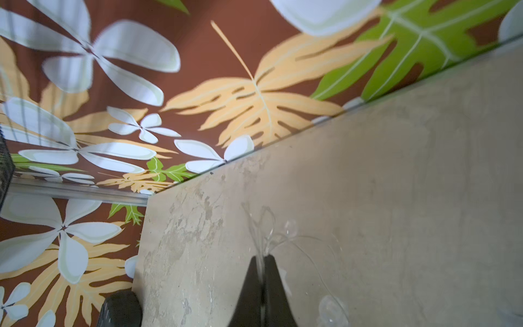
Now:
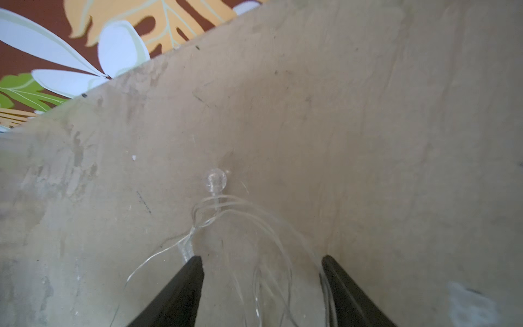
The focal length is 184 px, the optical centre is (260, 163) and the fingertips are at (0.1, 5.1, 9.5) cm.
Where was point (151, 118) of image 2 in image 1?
[261, 189]
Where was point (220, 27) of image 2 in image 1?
[304, 134]
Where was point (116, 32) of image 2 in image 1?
[240, 140]
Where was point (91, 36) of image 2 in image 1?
[226, 143]
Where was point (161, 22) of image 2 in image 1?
[266, 132]
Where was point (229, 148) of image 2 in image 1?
[320, 211]
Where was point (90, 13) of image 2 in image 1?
[231, 134]
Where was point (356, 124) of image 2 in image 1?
[409, 198]
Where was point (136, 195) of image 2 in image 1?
[253, 240]
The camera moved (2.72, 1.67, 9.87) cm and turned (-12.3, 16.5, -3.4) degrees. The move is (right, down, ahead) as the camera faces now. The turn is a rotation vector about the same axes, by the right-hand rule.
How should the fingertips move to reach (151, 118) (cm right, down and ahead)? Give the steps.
Match in image 1: (261, 189)
Lens distortion: small
With the camera's turn undone = (261, 189) rotated by (12.3, -16.5, 3.4) degrees = (206, 148)
Parallax in x = 206 - 151 = 55 px
Pixels from centre = 206 - 260 = -54 px
Depth = (focal length * move right - pixels from centre * move ahead) / parallax = (184 * 2.72 - (-54) * 9.87) / 55 = (500.48 - (-532.98)) / 55 = 1033.46 / 55 = 18.8 cm
Right of the camera ~ -11.2 cm
Down from the camera ~ -4.2 cm
From the fingertips = (right, down, depth) - fingertips = (-11.2, -4.2, 18.8) - (0.1, 5.1, 9.5) = (-11.3, -9.3, 9.3) cm
Between the fingers? no
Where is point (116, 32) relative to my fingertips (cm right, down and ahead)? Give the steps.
Match in image 1: (240, 140)
Lens distortion: small
With the camera's turn undone = (240, 140) rotated by (12.3, -16.5, 3.4) degrees = (183, 91)
Parallax in x = 183 - 116 = 67 px
Pixels from centre = 183 - 260 = -77 px
Depth = (focal length * move right - pixels from centre * move ahead) / parallax = (184 * 2.72 - (-77) * 9.87) / 67 = (500.48 - (-759.99)) / 67 = 1260.47 / 67 = 18.8 cm
Right of the camera ~ -14.8 cm
Down from the camera ~ -12.5 cm
From the fingertips = (right, down, depth) - fingertips = (-14.8, -12.5, 18.8) - (0.1, 5.1, 9.5) = (-14.9, -17.6, 9.3) cm
Between the fingers? no
